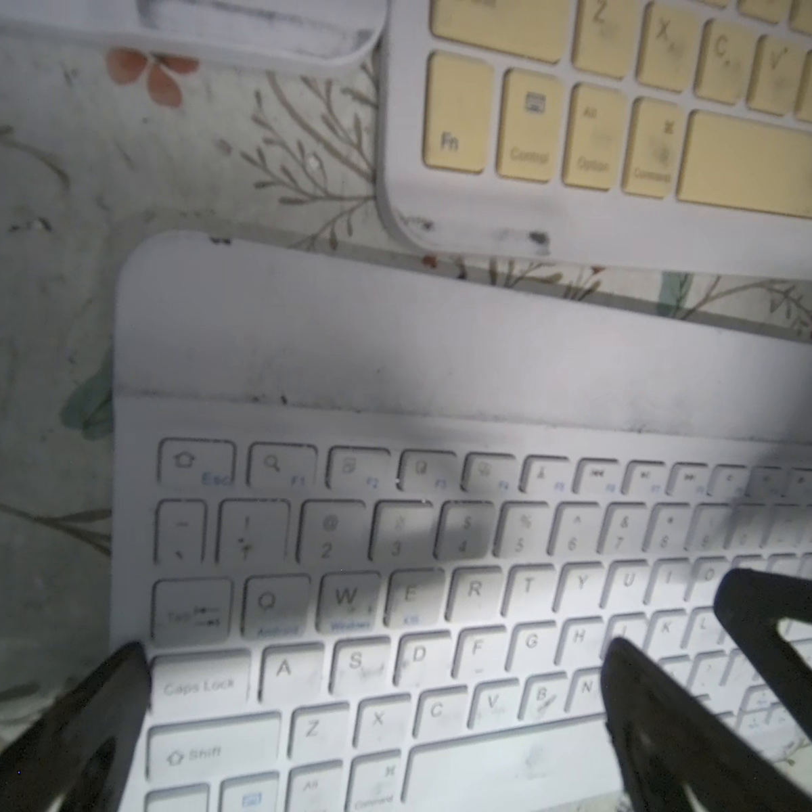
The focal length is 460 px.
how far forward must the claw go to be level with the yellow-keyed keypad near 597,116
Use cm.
About 5.3cm.

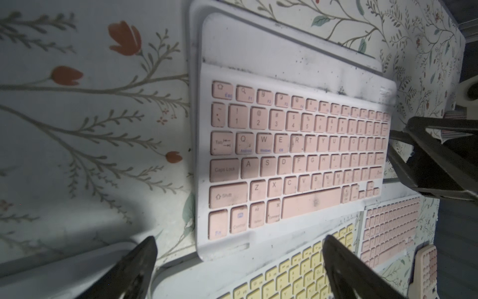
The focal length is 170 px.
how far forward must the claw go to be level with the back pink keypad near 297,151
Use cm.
About 6.3cm.

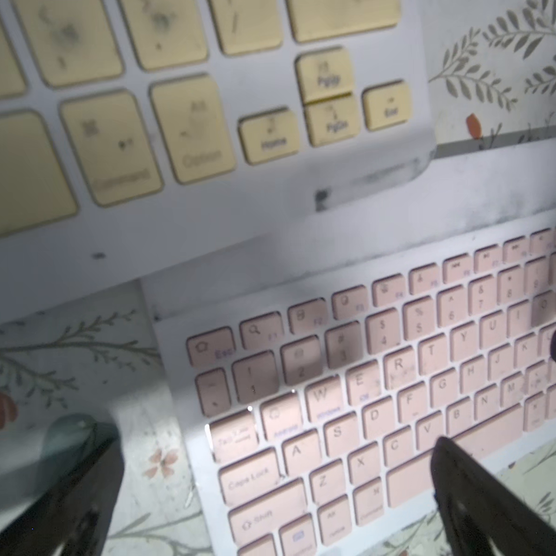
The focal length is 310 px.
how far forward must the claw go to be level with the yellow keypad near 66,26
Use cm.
About 0.7cm.

